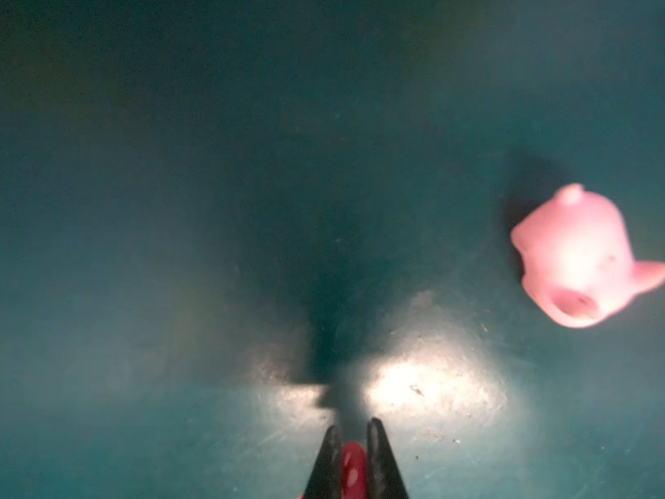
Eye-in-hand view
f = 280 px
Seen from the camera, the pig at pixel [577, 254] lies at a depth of 8.6 centimeters.
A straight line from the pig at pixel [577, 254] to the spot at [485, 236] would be 3.0 centimeters long.
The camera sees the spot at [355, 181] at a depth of 11.0 centimeters.
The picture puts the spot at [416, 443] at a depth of 12.1 centimeters.
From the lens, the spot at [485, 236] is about 10.9 centimeters away.
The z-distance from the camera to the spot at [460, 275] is 11.1 centimeters.
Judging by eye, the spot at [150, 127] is 11.3 centimeters from the camera.
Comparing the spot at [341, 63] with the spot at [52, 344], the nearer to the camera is the spot at [341, 63].
